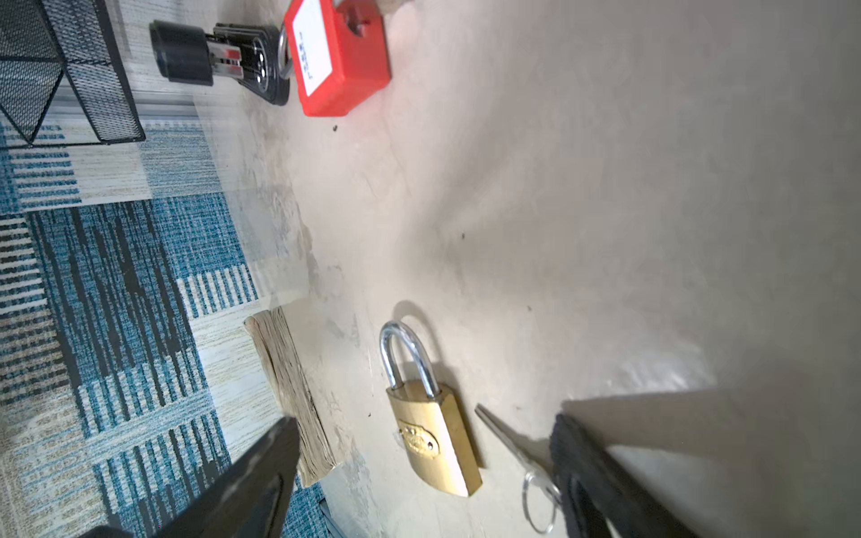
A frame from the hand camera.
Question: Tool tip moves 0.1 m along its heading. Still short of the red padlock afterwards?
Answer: no

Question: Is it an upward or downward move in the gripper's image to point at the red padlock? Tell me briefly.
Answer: Looks like up.

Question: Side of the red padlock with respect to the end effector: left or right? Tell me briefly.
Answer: left

